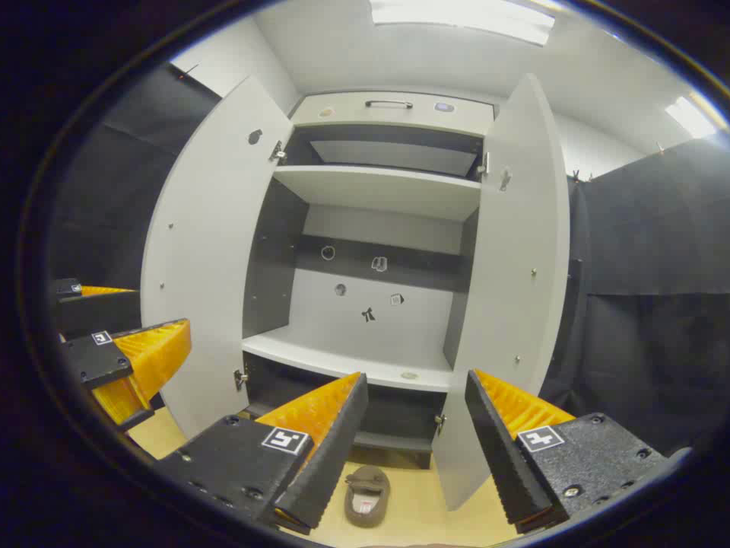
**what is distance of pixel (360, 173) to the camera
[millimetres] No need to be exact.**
approx. 484 millimetres

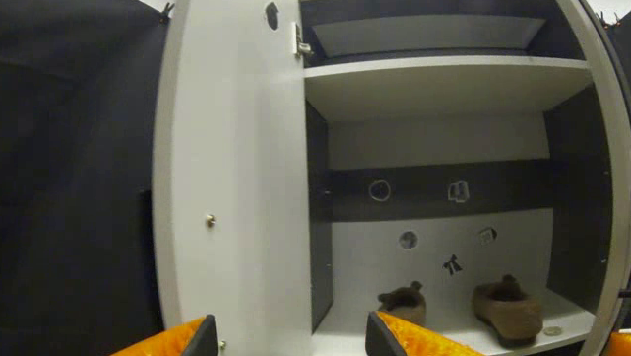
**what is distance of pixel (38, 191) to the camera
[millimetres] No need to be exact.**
approx. 493 millimetres

